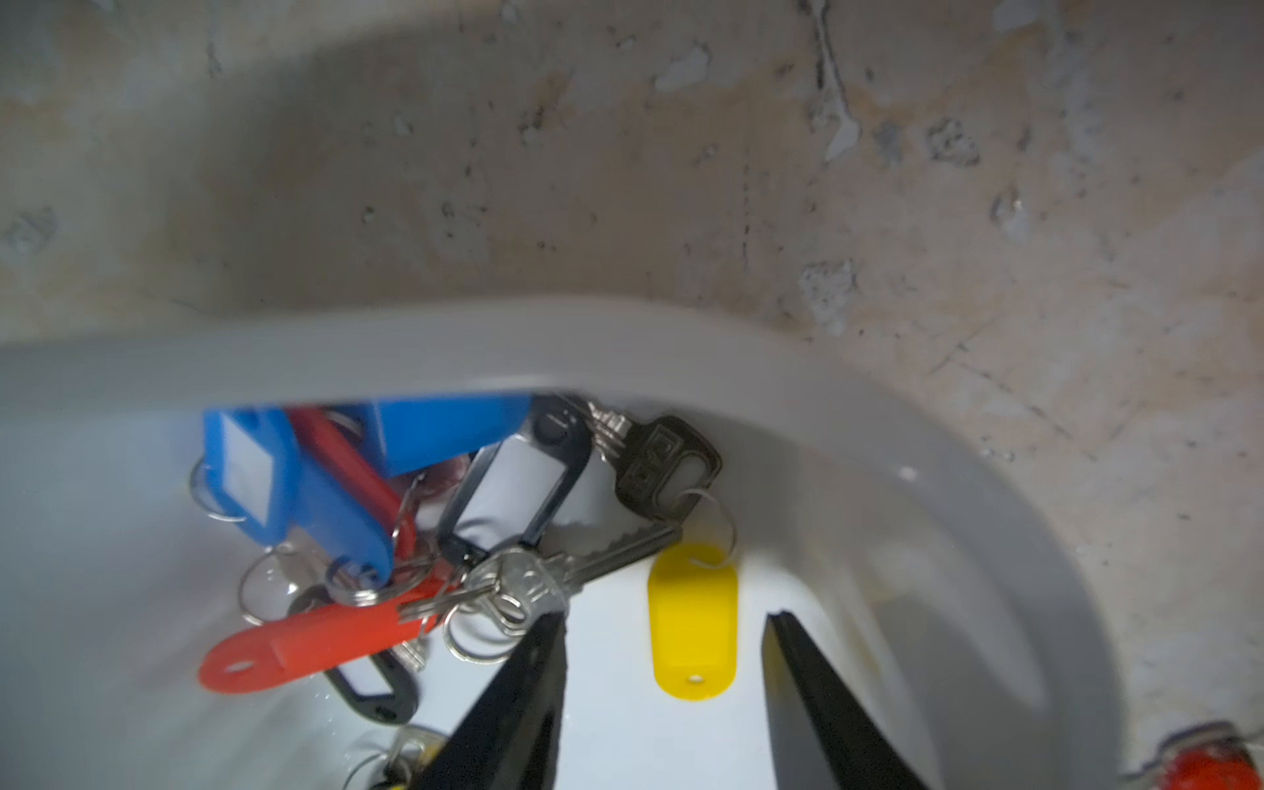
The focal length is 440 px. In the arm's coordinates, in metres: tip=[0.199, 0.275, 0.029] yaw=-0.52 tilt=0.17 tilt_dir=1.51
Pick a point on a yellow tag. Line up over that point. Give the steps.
Yellow tag: pixel (694, 642)
Going straight down, the gripper lands at: (652, 592)
Error right in the picture ≈ 0.011 m
Error up in the picture ≈ -0.012 m
Picture right, in the arm's axes = (cos(yaw), sin(yaw)) = (cos(-0.52), sin(-0.52)) = (0.868, -0.497)
Picture up, in the arm's axes = (-sin(yaw), cos(yaw)) = (0.497, 0.868)
Move = error right × picture right + error up × picture up = 0.011 × (0.868, -0.497) + (-0.012) × (0.497, 0.868) = (0.004, -0.016) m
Target = tip + move = (0.199, 0.275) + (0.004, -0.016) = (0.203, 0.259) m
Length of the move = √(0.004² + (-0.016)²) = 0.016 m
Lined up already (within 0.02 m)? 0.016 < 0.02, so yes
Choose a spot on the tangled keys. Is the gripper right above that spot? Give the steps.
Tangled keys: pixel (519, 580)
Going straight down, the gripper lands at: (652, 592)
Error right in the picture ≈ -0.034 m
Error up in the picture ≈ 0.000 m
Picture right, in the arm's axes = (cos(yaw), sin(yaw)) = (cos(-0.52), sin(-0.52)) = (0.868, -0.497)
Picture up, in the arm's axes = (-sin(yaw), cos(yaw)) = (0.497, 0.868)
Move = error right × picture right + error up × picture up = -0.034 × (0.868, -0.497) + 0.000 × (0.497, 0.868) = (-0.030, 0.017) m
Target = tip + move = (0.199, 0.275) + (-0.030, 0.017) = (0.169, 0.292) m
Length of the move = √((-0.030)² + 0.017²) = 0.034 m
Lined up (within 0.02 m)? 0.034 ≥ 0.02, so no
